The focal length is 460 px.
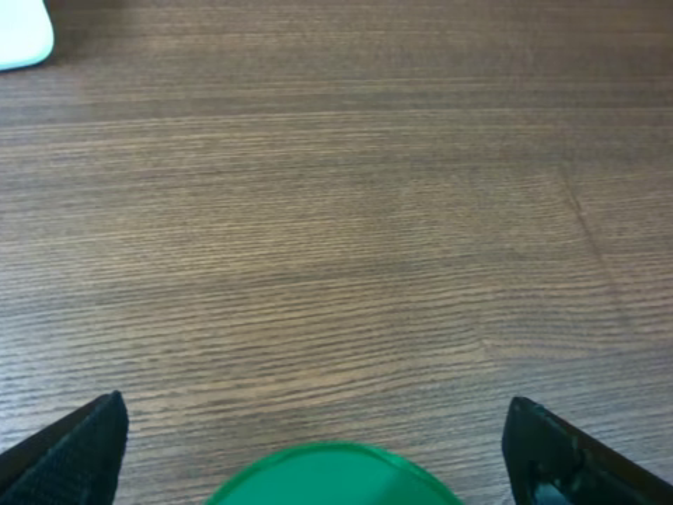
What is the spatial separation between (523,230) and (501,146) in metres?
0.06

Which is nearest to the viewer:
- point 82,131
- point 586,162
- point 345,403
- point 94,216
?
point 345,403

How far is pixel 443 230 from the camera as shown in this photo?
0.22 metres

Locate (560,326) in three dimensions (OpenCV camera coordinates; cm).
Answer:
(10.0, 3.3, 20.8)

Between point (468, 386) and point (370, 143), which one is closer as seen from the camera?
point (468, 386)

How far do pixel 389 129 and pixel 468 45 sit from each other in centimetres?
10.1

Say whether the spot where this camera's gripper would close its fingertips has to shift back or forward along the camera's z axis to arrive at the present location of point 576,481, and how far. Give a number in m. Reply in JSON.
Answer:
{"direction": "back", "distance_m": 0.026}

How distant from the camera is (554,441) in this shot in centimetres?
7.5

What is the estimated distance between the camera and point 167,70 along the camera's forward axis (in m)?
0.25

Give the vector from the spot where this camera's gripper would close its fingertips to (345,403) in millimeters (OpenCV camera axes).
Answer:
(8, 24, 82)

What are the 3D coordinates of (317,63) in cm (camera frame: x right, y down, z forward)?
(-1.1, -11.2, 26.9)

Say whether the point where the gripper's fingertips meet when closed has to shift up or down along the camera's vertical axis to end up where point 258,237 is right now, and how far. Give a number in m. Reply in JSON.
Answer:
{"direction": "up", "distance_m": 0.041}

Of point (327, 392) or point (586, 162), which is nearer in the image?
point (327, 392)

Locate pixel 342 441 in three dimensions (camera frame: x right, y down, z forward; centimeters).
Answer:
(0.2, 7.0, 16.9)

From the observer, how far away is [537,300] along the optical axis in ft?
0.70

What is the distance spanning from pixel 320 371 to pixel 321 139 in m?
0.12

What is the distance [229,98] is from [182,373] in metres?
0.15

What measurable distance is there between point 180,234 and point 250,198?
0.04 metres

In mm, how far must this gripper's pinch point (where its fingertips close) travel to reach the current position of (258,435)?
82

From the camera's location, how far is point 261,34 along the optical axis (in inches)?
10.81

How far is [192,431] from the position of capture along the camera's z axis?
163mm

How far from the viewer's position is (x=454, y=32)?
0.30 metres

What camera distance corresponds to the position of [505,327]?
203mm

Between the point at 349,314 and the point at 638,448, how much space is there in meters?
0.13

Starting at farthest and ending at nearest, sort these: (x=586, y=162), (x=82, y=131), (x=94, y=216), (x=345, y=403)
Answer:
(x=586, y=162)
(x=82, y=131)
(x=94, y=216)
(x=345, y=403)

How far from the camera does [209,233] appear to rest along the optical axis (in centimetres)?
20.3

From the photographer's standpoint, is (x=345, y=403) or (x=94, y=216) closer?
(x=345, y=403)
